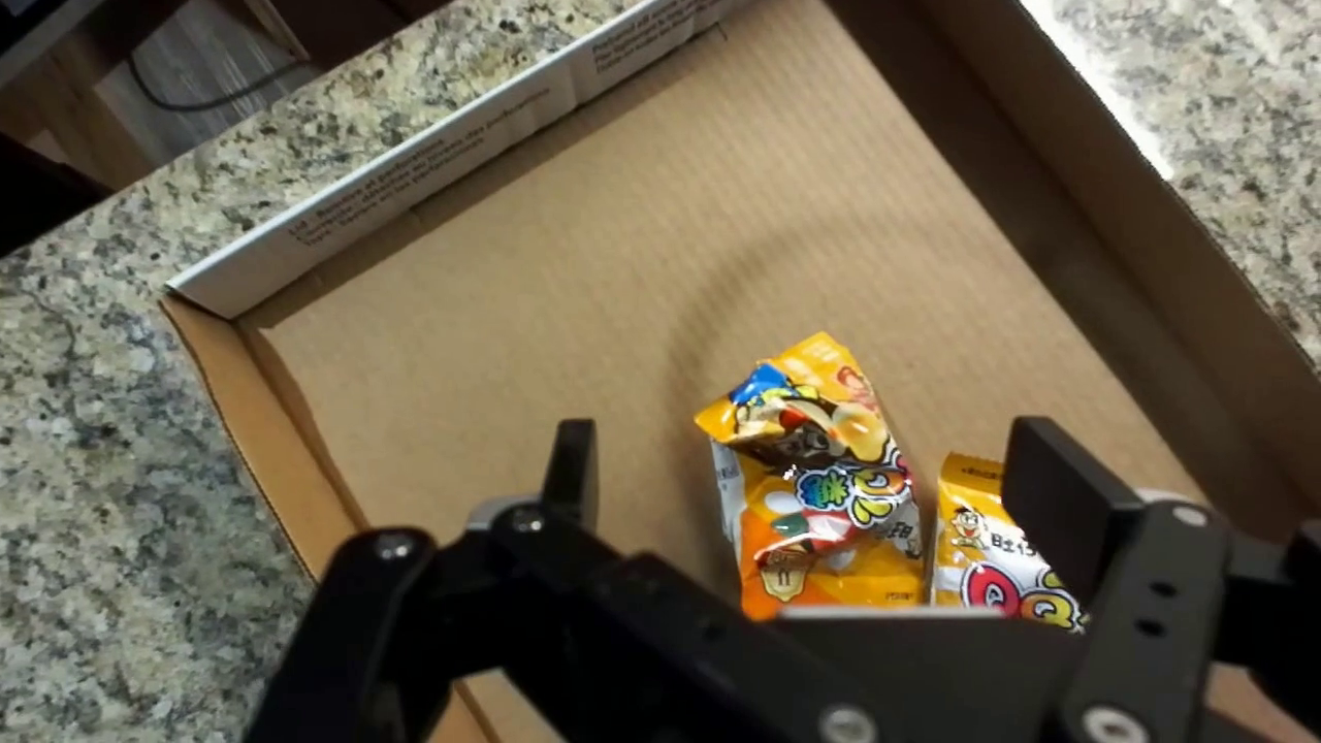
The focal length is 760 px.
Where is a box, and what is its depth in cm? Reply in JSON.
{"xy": [805, 184], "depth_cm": 31.7}
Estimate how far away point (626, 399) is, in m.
0.299
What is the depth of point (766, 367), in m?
0.270
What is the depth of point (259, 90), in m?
1.231
